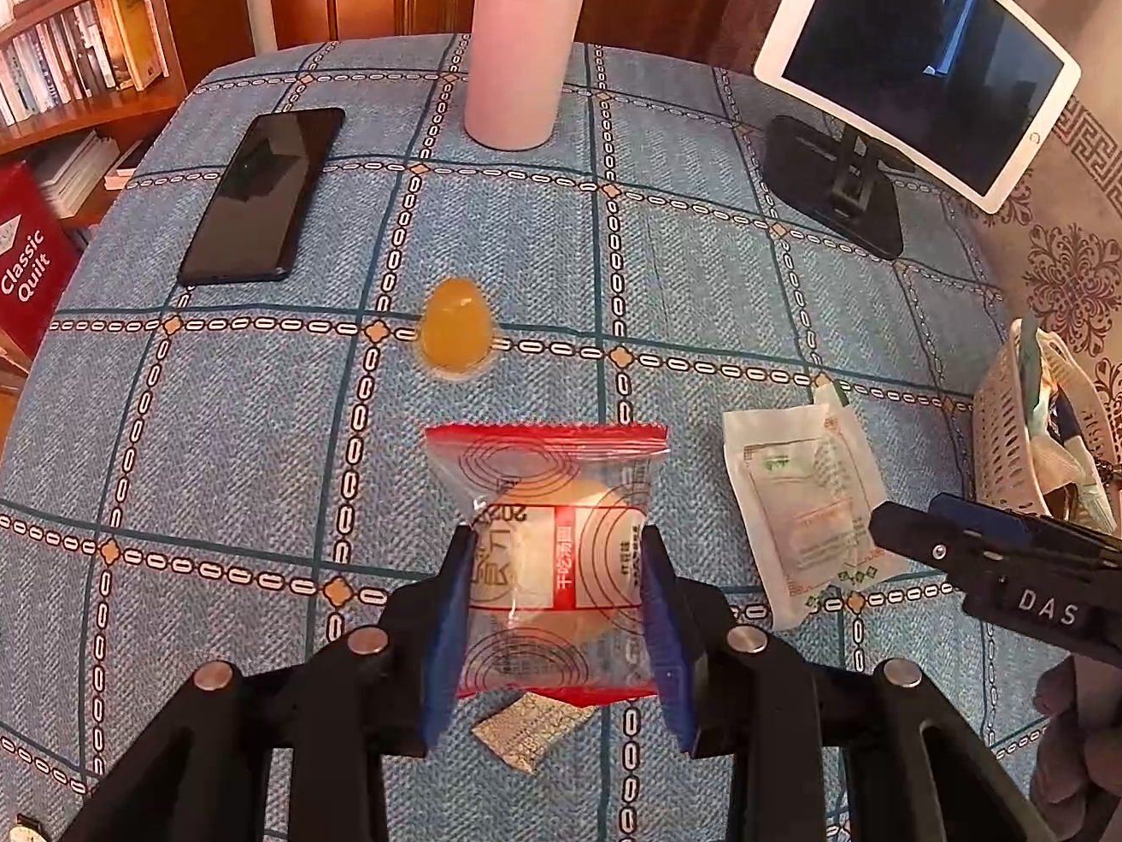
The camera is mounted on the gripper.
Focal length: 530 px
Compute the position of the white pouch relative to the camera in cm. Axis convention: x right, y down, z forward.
(12.3, 4.6, 23.5)
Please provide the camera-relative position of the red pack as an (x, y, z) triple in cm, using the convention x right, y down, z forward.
(0.0, 3.1, 10.5)
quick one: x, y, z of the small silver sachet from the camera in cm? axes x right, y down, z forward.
(-0.8, 12.0, 17.5)
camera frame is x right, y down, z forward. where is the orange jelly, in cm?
(-4.3, -3.8, 22.8)
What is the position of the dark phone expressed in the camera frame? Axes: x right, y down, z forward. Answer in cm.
(-18.2, -13.4, 27.4)
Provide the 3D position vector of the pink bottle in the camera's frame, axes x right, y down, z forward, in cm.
(-1.3, -21.8, 24.4)
